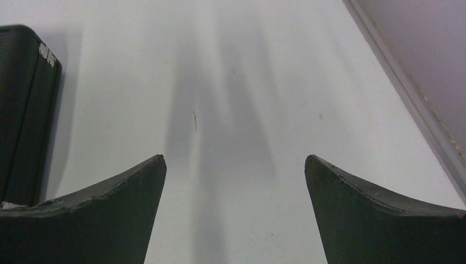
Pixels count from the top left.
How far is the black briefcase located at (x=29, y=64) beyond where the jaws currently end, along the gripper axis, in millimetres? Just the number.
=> 113
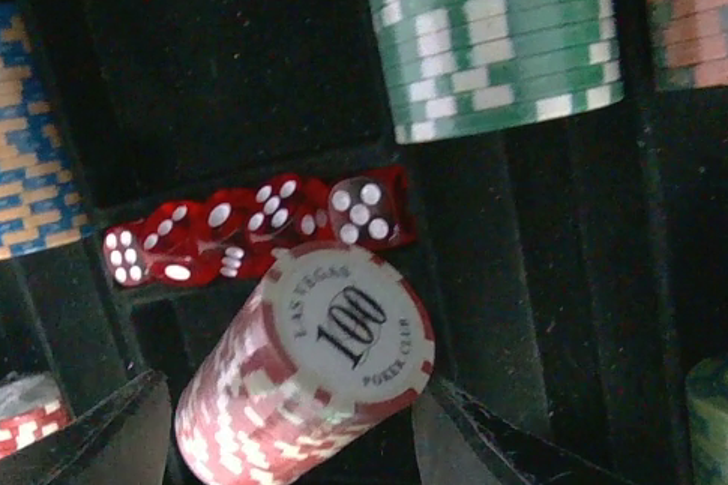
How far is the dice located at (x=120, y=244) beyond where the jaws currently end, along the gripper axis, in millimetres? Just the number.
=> 50
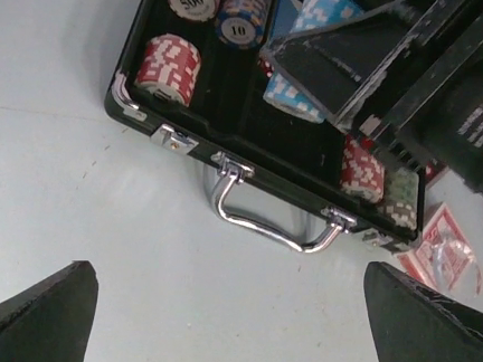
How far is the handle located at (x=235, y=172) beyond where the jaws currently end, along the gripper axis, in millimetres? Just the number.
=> 160
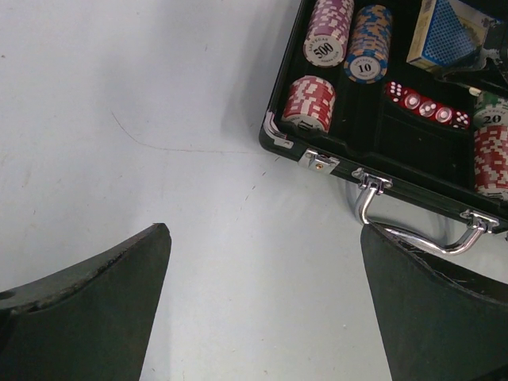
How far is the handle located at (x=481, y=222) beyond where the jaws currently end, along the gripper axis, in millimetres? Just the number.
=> 80
